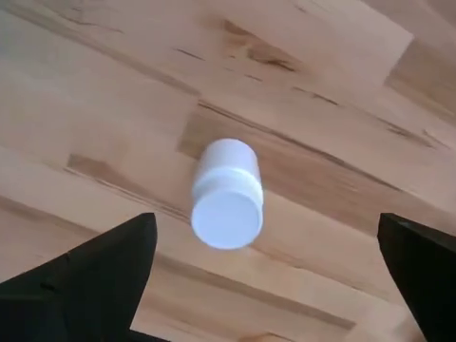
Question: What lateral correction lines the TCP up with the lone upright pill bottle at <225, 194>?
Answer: left 19 millimeters

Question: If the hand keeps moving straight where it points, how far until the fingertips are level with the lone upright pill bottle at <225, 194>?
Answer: about 39 millimeters

